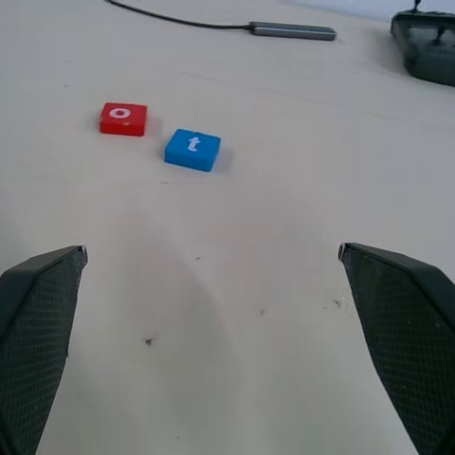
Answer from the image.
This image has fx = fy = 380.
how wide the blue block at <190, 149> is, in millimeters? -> That'd be about 32 mm.
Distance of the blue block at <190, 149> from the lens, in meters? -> It's roughly 0.244 m from the lens.
